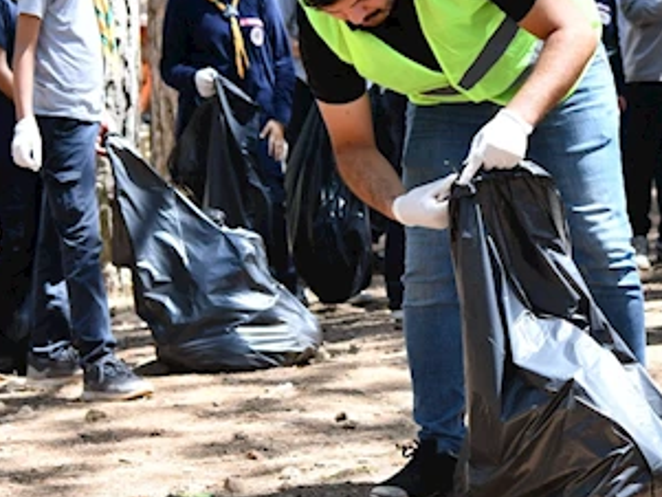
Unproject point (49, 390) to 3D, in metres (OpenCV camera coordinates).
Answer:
(-1.08, 0.54, 8.01)

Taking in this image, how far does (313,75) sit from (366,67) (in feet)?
0.72

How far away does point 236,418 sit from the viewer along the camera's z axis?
7222mm

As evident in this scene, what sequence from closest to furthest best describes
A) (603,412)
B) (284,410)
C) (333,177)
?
(603,412), (284,410), (333,177)

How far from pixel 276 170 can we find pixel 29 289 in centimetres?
141

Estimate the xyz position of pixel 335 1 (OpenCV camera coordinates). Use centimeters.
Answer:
(1, -58, 483)

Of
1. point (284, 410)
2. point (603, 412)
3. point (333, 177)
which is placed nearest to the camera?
point (603, 412)

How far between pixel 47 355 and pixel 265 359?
2.81ft

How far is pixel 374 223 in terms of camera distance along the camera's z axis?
10.0 meters

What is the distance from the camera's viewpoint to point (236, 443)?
22.2 ft

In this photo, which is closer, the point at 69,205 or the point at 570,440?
the point at 570,440

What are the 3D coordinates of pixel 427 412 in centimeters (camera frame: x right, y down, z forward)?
(26, 44, 555)

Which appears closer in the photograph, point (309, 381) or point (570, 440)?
point (570, 440)

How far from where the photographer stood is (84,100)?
24.8 feet

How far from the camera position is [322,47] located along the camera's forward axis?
210 inches

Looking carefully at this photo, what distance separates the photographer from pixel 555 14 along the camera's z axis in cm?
500

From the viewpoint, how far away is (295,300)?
8.50m

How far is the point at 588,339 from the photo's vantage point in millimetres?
5025

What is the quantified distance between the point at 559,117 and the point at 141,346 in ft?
13.8

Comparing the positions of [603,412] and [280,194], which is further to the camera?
[280,194]

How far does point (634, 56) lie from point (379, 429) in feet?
13.4

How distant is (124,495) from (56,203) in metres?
1.72

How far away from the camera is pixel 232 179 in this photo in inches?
356
